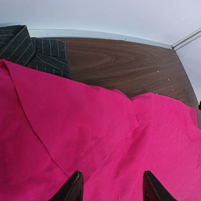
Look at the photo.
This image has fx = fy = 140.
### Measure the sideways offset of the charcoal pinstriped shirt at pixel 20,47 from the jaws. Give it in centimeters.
11.4 cm to the left

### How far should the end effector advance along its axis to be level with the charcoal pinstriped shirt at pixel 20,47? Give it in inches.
around 3.6 in

